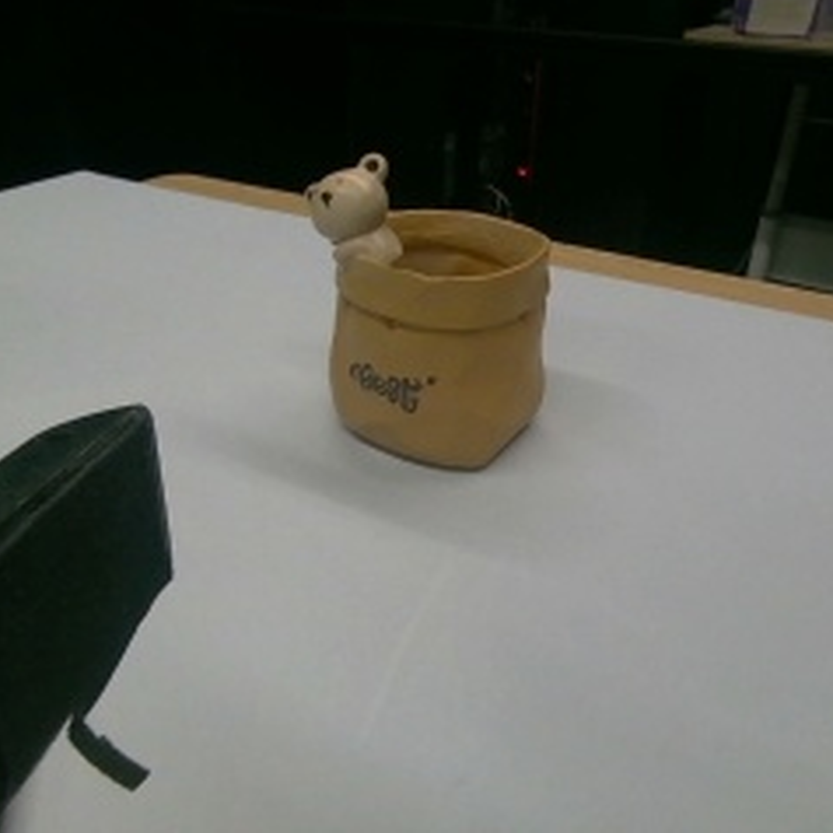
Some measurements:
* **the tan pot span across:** 3 in.
